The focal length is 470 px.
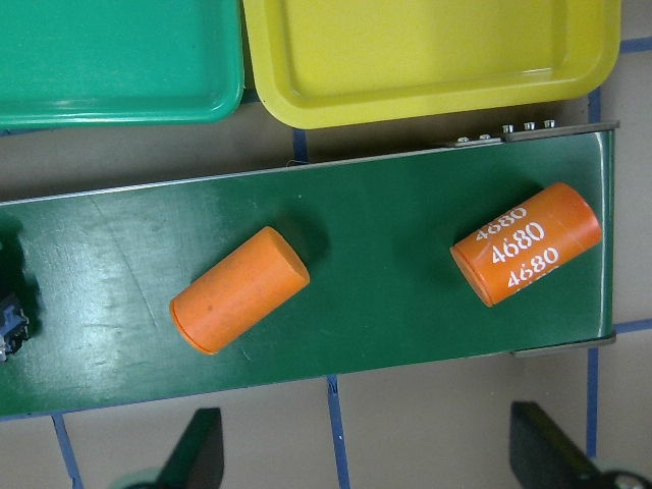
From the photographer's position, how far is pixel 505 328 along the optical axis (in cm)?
34.4

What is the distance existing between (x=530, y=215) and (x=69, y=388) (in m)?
0.341

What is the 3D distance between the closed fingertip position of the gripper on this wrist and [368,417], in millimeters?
294

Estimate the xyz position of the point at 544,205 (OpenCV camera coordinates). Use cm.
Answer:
(13.9, -2.5, 30.5)

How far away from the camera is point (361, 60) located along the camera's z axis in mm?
359

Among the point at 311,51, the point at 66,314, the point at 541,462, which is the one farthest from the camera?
the point at 311,51

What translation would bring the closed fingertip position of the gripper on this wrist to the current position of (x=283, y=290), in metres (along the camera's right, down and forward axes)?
(-0.040, -0.028, 0.146)

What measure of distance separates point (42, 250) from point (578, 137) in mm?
366

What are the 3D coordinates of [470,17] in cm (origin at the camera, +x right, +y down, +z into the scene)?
(10.7, -17.0, 35.5)

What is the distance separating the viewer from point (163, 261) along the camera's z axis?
32.5 cm

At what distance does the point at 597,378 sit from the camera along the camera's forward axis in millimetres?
439

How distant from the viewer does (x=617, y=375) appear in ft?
1.440

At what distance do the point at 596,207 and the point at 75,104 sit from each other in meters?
0.380

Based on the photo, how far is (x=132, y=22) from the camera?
0.344 metres

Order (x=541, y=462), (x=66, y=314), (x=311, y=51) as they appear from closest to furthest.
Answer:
(x=541, y=462), (x=66, y=314), (x=311, y=51)

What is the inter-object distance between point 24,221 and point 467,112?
328 mm

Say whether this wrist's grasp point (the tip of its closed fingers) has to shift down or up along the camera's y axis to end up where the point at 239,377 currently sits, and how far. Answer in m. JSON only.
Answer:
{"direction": "down", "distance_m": 0.040}

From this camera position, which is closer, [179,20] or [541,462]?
[541,462]

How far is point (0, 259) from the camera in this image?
31.7 centimetres

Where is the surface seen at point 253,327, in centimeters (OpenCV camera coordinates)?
(-5.4, 5.9, 33.9)

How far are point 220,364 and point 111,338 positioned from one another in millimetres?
78

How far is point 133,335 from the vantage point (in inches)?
13.20

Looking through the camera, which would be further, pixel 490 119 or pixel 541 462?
pixel 490 119

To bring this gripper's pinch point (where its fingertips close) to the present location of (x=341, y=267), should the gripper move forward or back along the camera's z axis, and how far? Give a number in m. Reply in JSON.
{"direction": "forward", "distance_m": 0.170}

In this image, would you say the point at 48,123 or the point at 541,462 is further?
the point at 48,123

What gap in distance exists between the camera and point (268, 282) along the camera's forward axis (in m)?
0.302

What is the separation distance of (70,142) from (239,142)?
130 mm
